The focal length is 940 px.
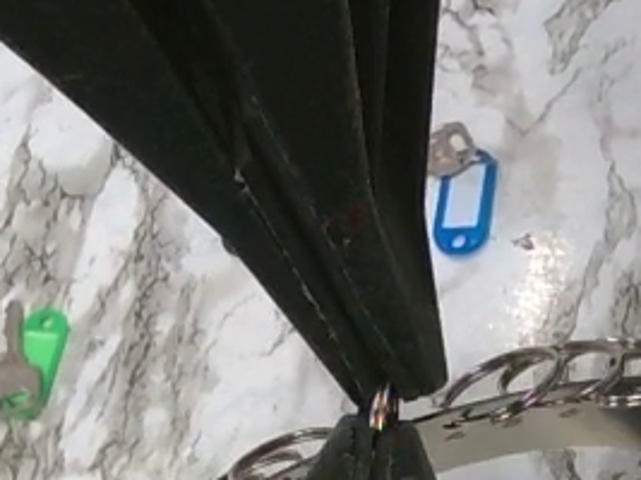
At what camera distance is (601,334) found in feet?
1.119

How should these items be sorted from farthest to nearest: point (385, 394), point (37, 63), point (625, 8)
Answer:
point (625, 8), point (385, 394), point (37, 63)

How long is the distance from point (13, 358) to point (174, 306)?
0.238 ft

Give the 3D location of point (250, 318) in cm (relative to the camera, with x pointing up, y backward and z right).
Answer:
(-3.2, -38.8, -2.8)

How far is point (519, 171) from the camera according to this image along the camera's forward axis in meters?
0.382

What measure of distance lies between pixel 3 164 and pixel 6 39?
1.252 ft

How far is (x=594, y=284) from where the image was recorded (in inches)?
13.81

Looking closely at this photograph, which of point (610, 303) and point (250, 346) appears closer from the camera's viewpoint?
point (610, 303)

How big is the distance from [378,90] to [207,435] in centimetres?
26.7

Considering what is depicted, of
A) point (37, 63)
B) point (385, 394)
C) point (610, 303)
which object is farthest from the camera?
point (610, 303)

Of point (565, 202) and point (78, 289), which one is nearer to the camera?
point (565, 202)

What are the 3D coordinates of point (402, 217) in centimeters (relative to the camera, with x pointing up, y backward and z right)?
(0.3, -13.6, 1.2)

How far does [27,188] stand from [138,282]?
0.082 metres

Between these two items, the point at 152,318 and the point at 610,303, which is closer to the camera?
the point at 610,303

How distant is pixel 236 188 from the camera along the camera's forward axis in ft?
0.378

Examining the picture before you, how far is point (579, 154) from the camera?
0.377 m

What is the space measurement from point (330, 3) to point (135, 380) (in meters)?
0.312

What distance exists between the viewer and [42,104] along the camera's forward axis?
47.4 centimetres

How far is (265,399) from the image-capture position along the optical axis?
14.58 inches

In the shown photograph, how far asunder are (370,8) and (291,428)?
0.257 meters

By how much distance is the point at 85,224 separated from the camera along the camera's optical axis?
1.426 ft

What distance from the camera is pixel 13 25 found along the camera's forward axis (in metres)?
0.100

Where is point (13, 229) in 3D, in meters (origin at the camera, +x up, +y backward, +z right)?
(0.004, -0.445, -0.138)
